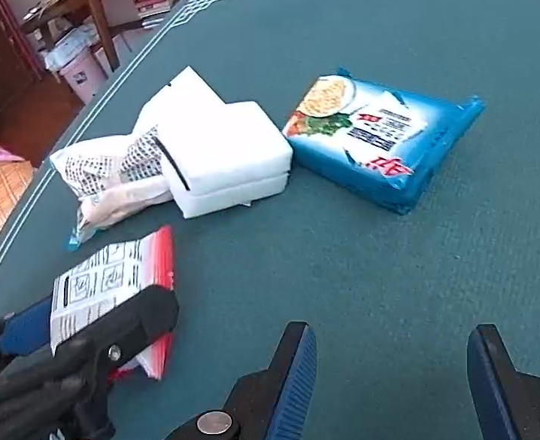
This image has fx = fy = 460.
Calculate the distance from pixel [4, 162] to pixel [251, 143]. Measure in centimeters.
149.4 cm
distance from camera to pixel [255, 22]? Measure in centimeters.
37.3 cm
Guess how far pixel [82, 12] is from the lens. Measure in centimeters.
274.1 cm
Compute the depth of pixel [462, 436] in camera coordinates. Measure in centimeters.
11.8 cm
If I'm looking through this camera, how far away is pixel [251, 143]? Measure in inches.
8.0 in
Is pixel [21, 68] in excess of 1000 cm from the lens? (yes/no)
no
